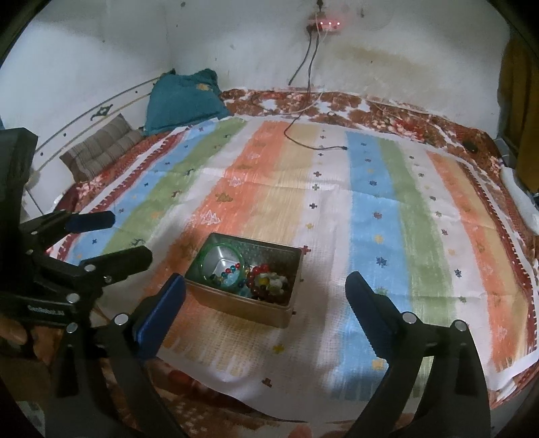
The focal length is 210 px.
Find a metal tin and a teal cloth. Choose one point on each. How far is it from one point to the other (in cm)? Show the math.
Metal tin: pixel (285, 259), depth ≈ 28.7 cm
Teal cloth: pixel (180, 101), depth ≈ 80.7 cm
Difference in the image plane ≈ 76.5 cm
Depth difference = 80.7 - 28.7 = 52.0 cm
Total distance = sqrt(difference in the image plane^2 + depth difference^2) = sqrt(76.5^2 + 52.0^2) = 92.5 cm
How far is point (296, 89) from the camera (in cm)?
93.3
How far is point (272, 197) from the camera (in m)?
0.44
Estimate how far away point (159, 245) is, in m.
0.35
